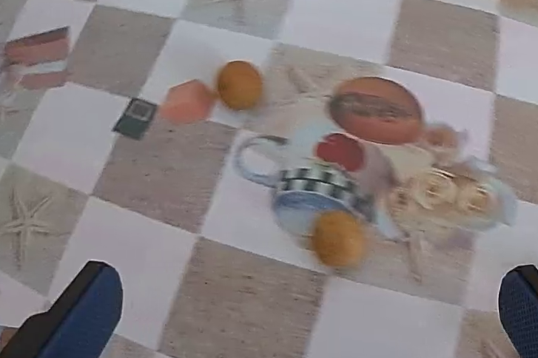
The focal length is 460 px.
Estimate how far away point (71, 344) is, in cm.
7.8
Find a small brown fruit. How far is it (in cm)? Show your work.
Position in the image: (339, 237)
Endpoints: (312, 229), (366, 251)
Span in the image = sqrt((366 - 312)**2 + (251 - 229)**2) = 58 px
True span ~ 2.6 cm
Depth = focal length * true span / span in the image = 460 * 2.6 / 58 = 20.6 cm
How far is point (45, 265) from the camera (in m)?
0.203
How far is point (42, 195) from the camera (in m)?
0.222
